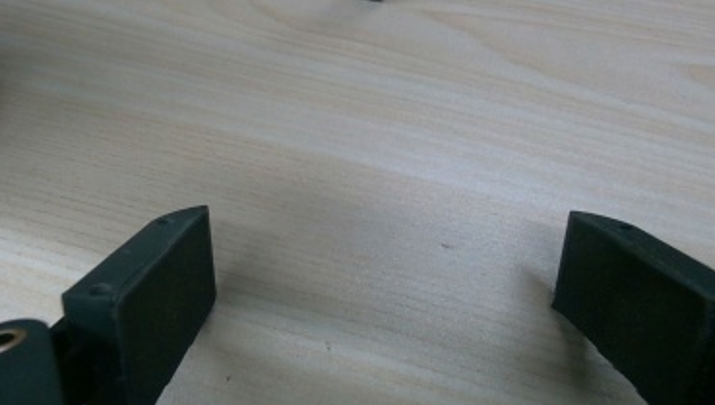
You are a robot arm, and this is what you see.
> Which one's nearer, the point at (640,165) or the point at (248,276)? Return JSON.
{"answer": "point at (248,276)"}
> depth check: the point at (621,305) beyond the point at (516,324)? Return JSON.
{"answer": false}
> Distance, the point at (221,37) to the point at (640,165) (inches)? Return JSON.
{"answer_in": 7}
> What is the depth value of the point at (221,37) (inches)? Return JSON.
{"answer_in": 8}
